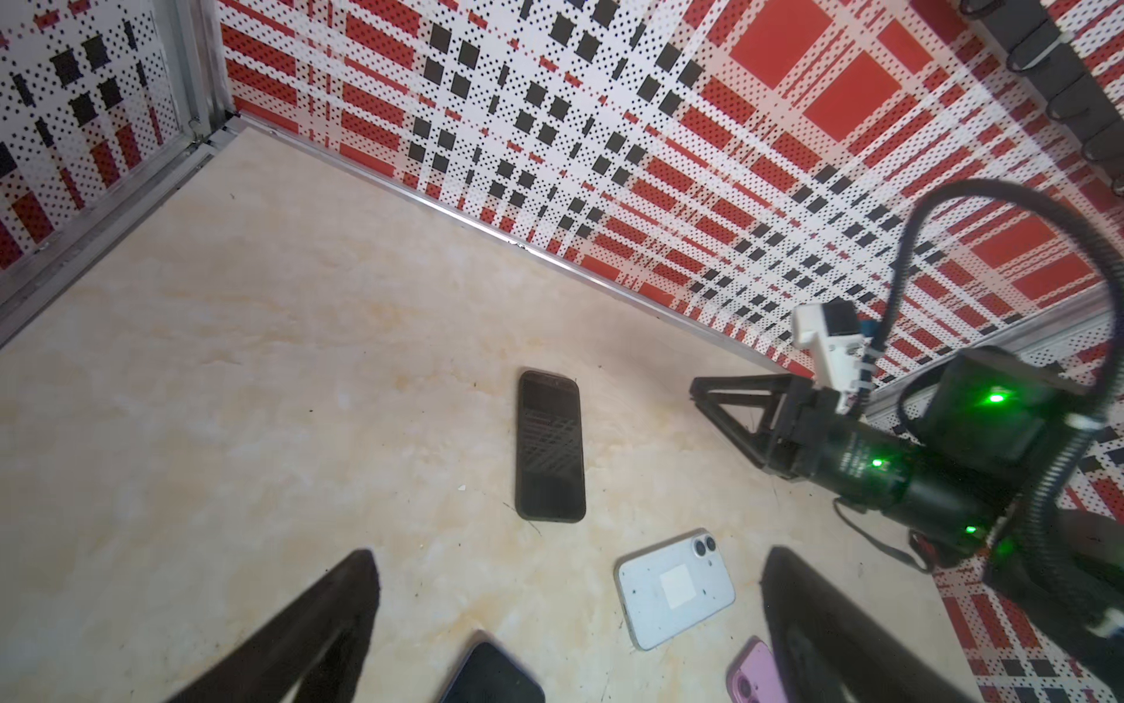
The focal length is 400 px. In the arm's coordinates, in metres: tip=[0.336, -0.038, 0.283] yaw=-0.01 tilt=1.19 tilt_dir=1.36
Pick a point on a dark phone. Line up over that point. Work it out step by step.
Dark phone: at (489, 679)
Spot straight below the gripper: (394, 655)
Offset right in the image ≈ 0.069 m
Offset up in the image ≈ -0.013 m
Image right, in the arm's axes = (cos(yaw), sin(yaw)) = (cos(-0.01), sin(-0.01)) = (1.000, -0.010)
Image up, in the arm's axes = (-sin(yaw), cos(yaw)) = (0.010, 1.000)
Move = offset right × image right + offset up × image up = 0.069 × (1.000, -0.010) + (-0.013) × (0.010, 1.000) = (0.069, -0.014) m
Target = tip + move = (0.336, -0.038) + (0.069, -0.014) = (0.405, -0.052) m
Length of the move = √(0.069² + (-0.014)²) = 0.070 m
Already lined up (within 0.02 m)? 0.070 ≥ 0.02, so no
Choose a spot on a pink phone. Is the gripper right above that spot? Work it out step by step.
Pink phone: at (755, 679)
Spot straight below the gripper: (394, 655)
Offset right in the image ≈ 0.350 m
Offset up in the image ≈ -0.012 m
Image right, in the arm's axes = (cos(yaw), sin(yaw)) = (cos(-0.01), sin(-0.01)) = (1.000, -0.010)
Image up, in the arm's axes = (-sin(yaw), cos(yaw)) = (0.010, 1.000)
Move = offset right × image right + offset up × image up = 0.350 × (1.000, -0.010) + (-0.012) × (0.010, 1.000) = (0.350, -0.015) m
Target = tip + move = (0.336, -0.038) + (0.350, -0.015) = (0.686, -0.053) m
Length of the move = √(0.350² + (-0.015)²) = 0.350 m
Lined up (within 0.02 m)? 0.350 ≥ 0.02, so no
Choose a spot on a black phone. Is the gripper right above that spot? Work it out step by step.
Black phone: at (548, 437)
Spot straight below the gripper: (394, 655)
Offset right in the image ≈ 0.106 m
Offset up in the image ≈ 0.176 m
Image right, in the arm's axes = (cos(yaw), sin(yaw)) = (cos(-0.01), sin(-0.01)) = (1.000, -0.010)
Image up, in the arm's axes = (-sin(yaw), cos(yaw)) = (0.010, 1.000)
Move = offset right × image right + offset up × image up = 0.106 × (1.000, -0.010) + 0.176 × (0.010, 1.000) = (0.108, 0.175) m
Target = tip + move = (0.336, -0.038) + (0.108, 0.175) = (0.444, 0.137) m
Length of the move = √(0.108² + 0.175²) = 0.206 m
Lined up (within 0.02 m)? 0.206 ≥ 0.02, so no
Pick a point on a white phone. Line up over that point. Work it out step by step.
White phone: at (673, 582)
Spot straight below the gripper: (394, 655)
Offset right in the image ≈ 0.258 m
Offset up in the image ≈ 0.063 m
Image right, in the arm's axes = (cos(yaw), sin(yaw)) = (cos(-0.01), sin(-0.01)) = (1.000, -0.010)
Image up, in the arm's axes = (-sin(yaw), cos(yaw)) = (0.010, 1.000)
Move = offset right × image right + offset up × image up = 0.258 × (1.000, -0.010) + 0.063 × (0.010, 1.000) = (0.259, 0.060) m
Target = tip + move = (0.336, -0.038) + (0.259, 0.060) = (0.595, 0.022) m
Length of the move = √(0.259² + 0.060²) = 0.266 m
Already lined up (within 0.02 m)? 0.266 ≥ 0.02, so no
